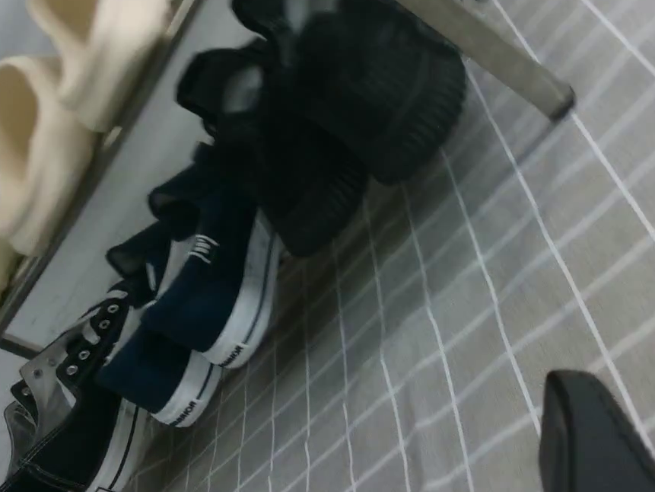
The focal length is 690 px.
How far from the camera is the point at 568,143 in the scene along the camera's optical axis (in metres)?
0.417

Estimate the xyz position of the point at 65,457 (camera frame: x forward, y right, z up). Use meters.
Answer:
(0.589, -0.220, -0.178)

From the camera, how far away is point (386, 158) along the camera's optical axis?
0.423 m

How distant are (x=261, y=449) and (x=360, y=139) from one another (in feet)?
0.962

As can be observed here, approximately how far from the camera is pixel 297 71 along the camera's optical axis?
1.348 ft

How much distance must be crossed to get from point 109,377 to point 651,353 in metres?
0.363

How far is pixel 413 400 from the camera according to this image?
0.434 meters

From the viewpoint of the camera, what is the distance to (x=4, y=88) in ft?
1.745

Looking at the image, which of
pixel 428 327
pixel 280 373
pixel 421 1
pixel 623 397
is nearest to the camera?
pixel 623 397

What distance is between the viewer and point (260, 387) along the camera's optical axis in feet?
2.110

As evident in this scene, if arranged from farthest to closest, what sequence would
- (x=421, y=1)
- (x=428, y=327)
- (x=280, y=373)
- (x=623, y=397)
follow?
(x=280, y=373), (x=428, y=327), (x=421, y=1), (x=623, y=397)

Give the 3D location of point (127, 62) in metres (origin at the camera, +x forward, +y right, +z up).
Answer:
(0.435, -0.123, 0.113)

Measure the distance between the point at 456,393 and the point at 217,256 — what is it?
0.197 metres

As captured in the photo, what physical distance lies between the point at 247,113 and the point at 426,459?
0.257 meters

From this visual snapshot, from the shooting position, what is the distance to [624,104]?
388 mm

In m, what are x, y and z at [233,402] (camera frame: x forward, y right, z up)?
(0.681, -0.092, -0.154)

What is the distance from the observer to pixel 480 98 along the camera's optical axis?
53.5cm

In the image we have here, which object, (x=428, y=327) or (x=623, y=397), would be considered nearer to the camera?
(x=623, y=397)

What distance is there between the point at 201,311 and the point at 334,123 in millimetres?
159

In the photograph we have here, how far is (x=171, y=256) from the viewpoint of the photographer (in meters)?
0.552

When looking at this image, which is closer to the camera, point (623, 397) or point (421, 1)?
point (623, 397)

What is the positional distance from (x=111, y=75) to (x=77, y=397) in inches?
12.23

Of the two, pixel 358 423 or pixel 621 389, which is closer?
pixel 621 389
